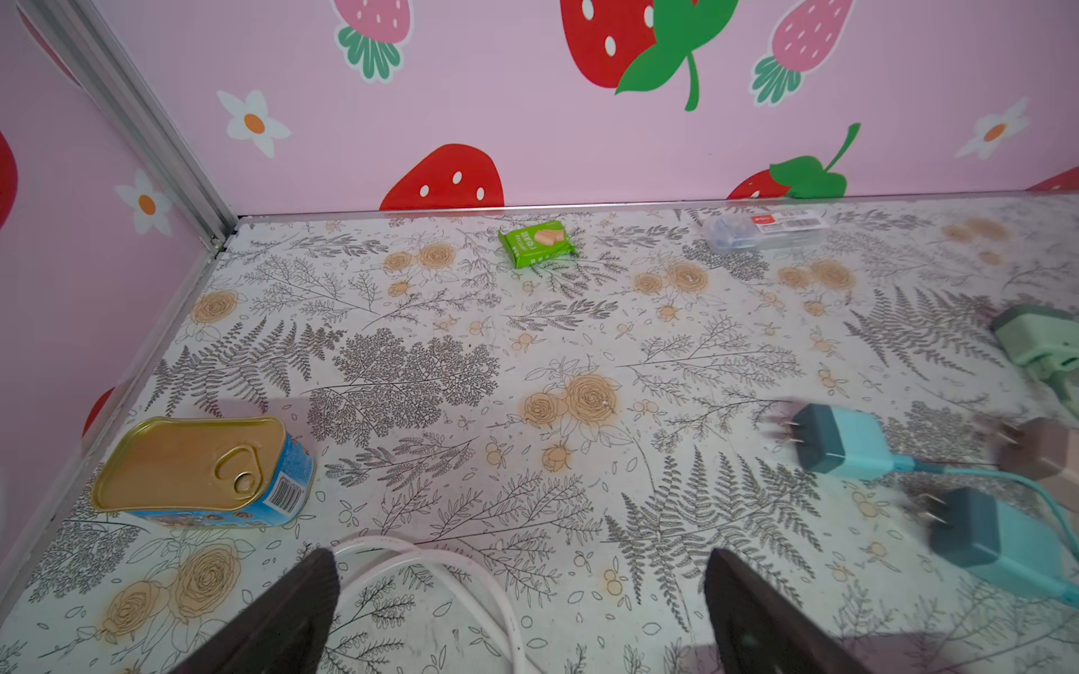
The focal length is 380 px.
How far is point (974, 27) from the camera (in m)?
0.364
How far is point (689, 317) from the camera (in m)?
0.353
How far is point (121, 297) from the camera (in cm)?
36.3
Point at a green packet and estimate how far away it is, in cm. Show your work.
Pixel: (534, 244)
Endpoints: (508, 251), (567, 236)
Span in pixels = sqrt((567 - 508)**2 + (251 - 236)**2) = 61 px
Actual span ~ 6.5 cm
Distance from the camera = focal length * actual span / span in pixels = 380 * 6.5 / 61 = 40.5 cm
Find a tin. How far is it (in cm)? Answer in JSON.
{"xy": [189, 471], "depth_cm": 22.3}
